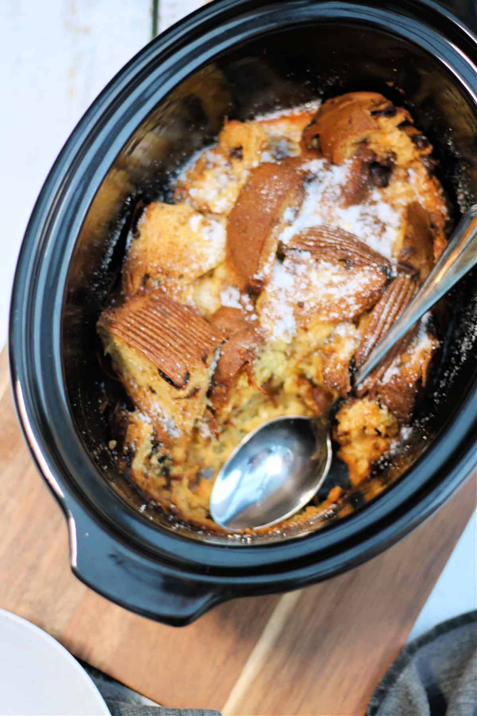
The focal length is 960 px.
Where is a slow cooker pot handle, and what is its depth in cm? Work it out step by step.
Pixel: (135, 576)
Edge pixels: (69, 539), (201, 613)
Span in pixels = sqrt((201 - 69)^2 + (613 - 539)^2) = 151 px
True span ≈ 6.9 cm
Depth = focal length * true span / span in pixels = 960 * 6.9 / 151 = 43.9 cm
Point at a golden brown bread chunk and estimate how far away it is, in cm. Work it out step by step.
Pixel: (403, 354)
Edge pixels: (395, 279), (400, 419)
Span in pixels = sqrt((400 - 395)^2 + (419 - 279)^2) = 140 px
True span ≈ 7.4 cm
Depth = focal length * true span / span in pixels = 960 * 7.4 / 140 = 50.7 cm
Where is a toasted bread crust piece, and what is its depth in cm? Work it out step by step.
Pixel: (161, 358)
Edge pixels: (134, 298), (192, 428)
Span in pixels = sqrt((192 - 134)^2 + (428 - 298)^2) = 142 px
True span ≈ 7.3 cm
Depth = focal length * true span / span in pixels = 960 * 7.3 / 142 = 49.4 cm
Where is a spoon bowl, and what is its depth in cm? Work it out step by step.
Pixel: (272, 472)
Edge pixels: (217, 522), (326, 424)
Span in pixels = sqrt((326 - 217)^2 + (522 - 424)^2) = 147 px
True span ≈ 8.0 cm
Depth = focal length * true span / span in pixels = 960 * 8.0 / 147 = 52.2 cm
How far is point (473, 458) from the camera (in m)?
0.44
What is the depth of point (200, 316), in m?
0.51
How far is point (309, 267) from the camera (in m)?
0.51
